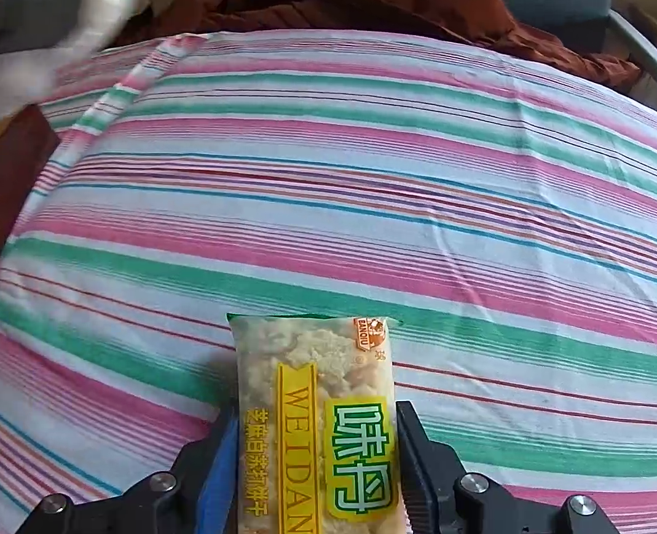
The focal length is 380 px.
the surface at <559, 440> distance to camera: 0.112 metres
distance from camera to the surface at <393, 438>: 0.098 metres
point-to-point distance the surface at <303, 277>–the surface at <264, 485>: 0.088 metres
